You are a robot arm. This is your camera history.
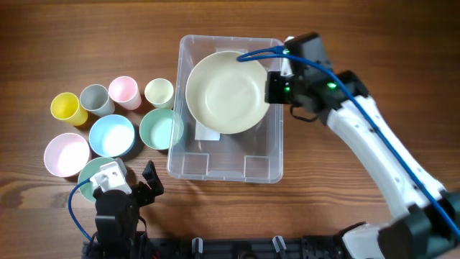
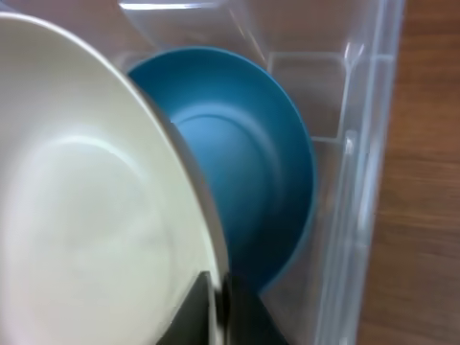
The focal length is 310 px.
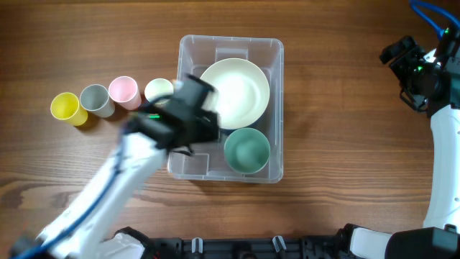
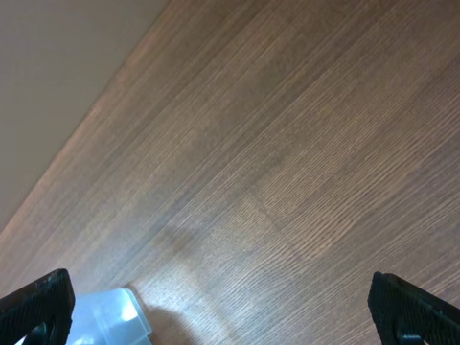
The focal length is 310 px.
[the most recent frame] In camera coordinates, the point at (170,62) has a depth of 43 cm.
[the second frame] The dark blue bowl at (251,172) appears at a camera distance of 24 cm.
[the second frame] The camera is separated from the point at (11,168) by 15 cm.
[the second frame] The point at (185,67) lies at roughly 24 cm from the camera.
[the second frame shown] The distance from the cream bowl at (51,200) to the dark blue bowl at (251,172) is 14 cm.
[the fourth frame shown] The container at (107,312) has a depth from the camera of 42 cm.
